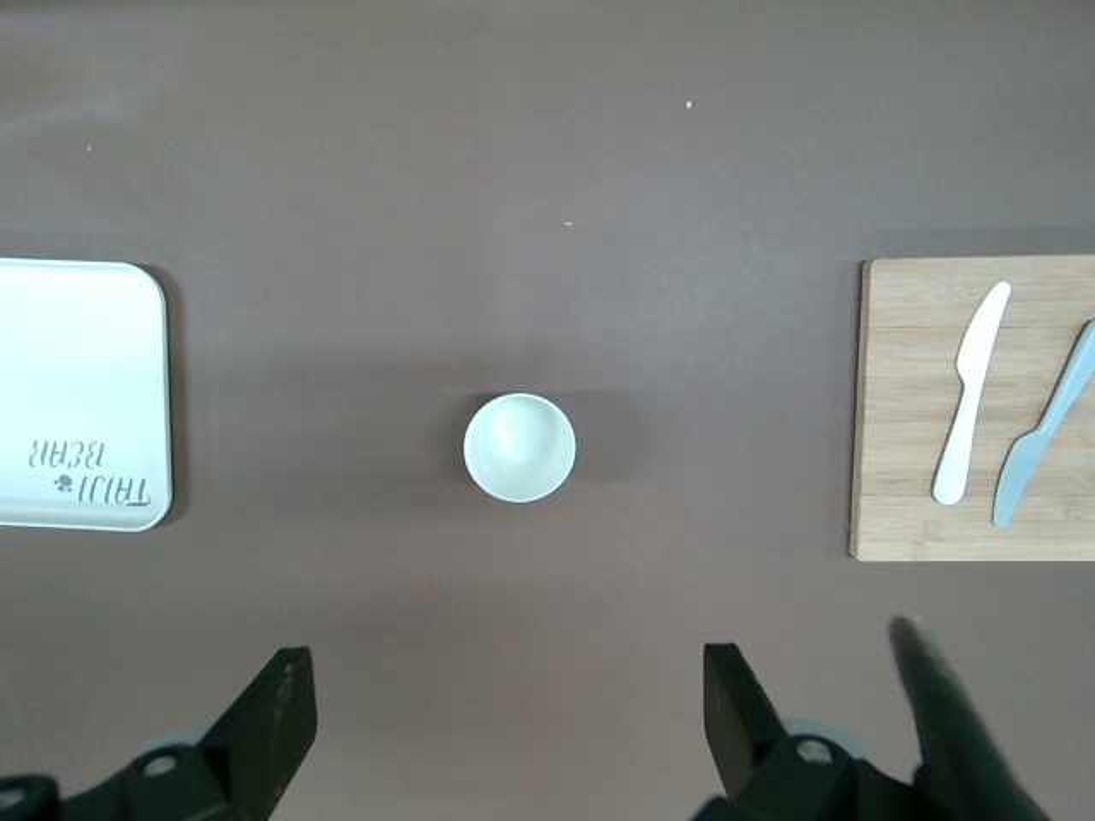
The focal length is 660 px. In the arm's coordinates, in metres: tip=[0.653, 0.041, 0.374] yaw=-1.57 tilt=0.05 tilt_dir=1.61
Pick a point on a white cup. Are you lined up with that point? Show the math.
White cup: pixel (519, 440)
Spot straight below the gripper: (557, 437)
Gap right in the picture ~ -0.032 m
Gap up in the picture ~ -0.006 m
Picture right, in the arm's axes = (cos(yaw), sin(yaw)) = (cos(-1.57), sin(-1.57)) = (0.001, -1.000)
Picture up, in the arm's axes = (-sin(yaw), cos(yaw)) = (1.000, 0.001)
Move = gap right * picture right + gap up * picture up = -0.032 * (0.001, -1.000) + (-0.006) * (1.000, 0.001) = (-0.006, 0.032) m
New position = tip + move = (0.653, 0.041) + (-0.006, 0.032) = (0.647, 0.073) m
Distance to move = sqrt((-0.006)**2 + 0.032**2) = 0.033 m
Lined up (within 0.02 m)? 0.033 >= 0.02, so no
